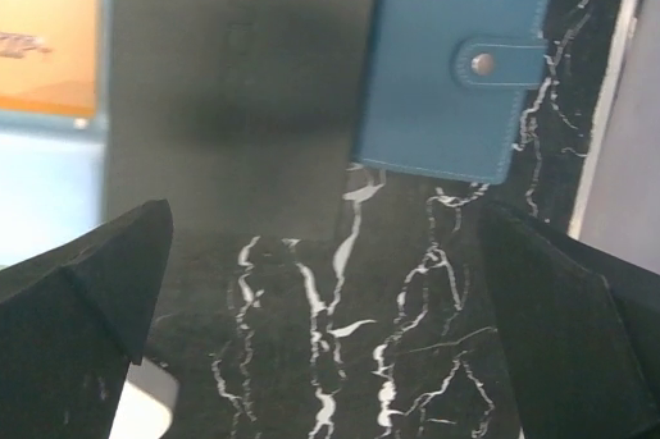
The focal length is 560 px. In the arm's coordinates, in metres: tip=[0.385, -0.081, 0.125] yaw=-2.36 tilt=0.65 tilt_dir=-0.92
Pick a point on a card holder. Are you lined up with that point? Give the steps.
Card holder: at (453, 64)
Going straight down, the gripper lands at: (303, 141)
Gap right in the picture: about 0.064 m
Gap up in the picture: about 0.031 m
Picture right, in the arm's axes = (cos(yaw), sin(yaw)) = (cos(-2.36), sin(-2.36)) = (-0.710, -0.704)
Picture up, in the arm's axes = (-sin(yaw), cos(yaw)) = (0.704, -0.710)
Move = gap right * picture right + gap up * picture up = 0.064 * (-0.710, -0.704) + 0.031 * (0.704, -0.710) = (-0.024, -0.067) m
Goal = tip + move = (0.385, -0.081) + (-0.024, -0.067) = (0.361, -0.148) m
Length of the move = sqrt((-0.024)^2 + (-0.067)^2) = 0.071 m
Lined up (within 0.02 m)? 0.071 >= 0.02, so no
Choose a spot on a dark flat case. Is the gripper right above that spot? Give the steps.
Dark flat case: at (235, 19)
Going straight down, the gripper lands at: (303, 141)
Gap right in the picture: about -0.025 m
Gap up in the picture: about 0.050 m
Picture right, in the arm's axes = (cos(yaw), sin(yaw)) = (cos(-2.36), sin(-2.36)) = (-0.710, -0.704)
Picture up, in the arm's axes = (-sin(yaw), cos(yaw)) = (0.704, -0.710)
Move = gap right * picture right + gap up * picture up = -0.025 * (-0.710, -0.704) + 0.050 * (0.704, -0.710) = (0.053, -0.018) m
Goal = tip + move = (0.385, -0.081) + (0.053, -0.018) = (0.438, -0.099) m
Length of the move = sqrt(0.053^2 + (-0.018)^2) = 0.056 m
Lined up (within 0.02 m)? 0.056 >= 0.02, so no
